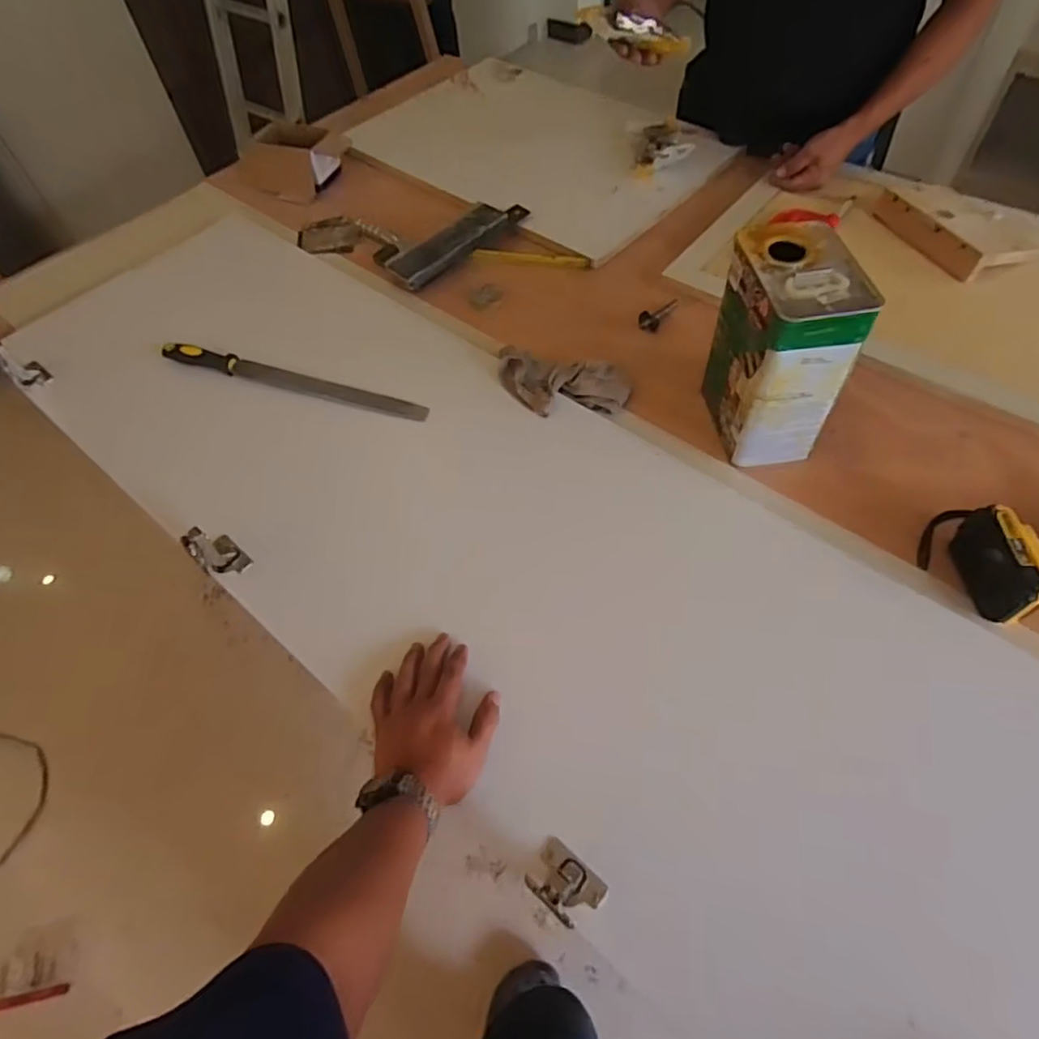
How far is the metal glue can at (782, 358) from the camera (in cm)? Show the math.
Opposite edges: (816, 221), (758, 467)
Real size ~ 29.4 cm
Apparent size = sqrt((816 - 758)**2 + (467 - 221)**2) = 253 px
Focal length ~ 640 px
Distance = focal length * real size / apparent size = 640 * 29.4 / 253 = 74.4 cm
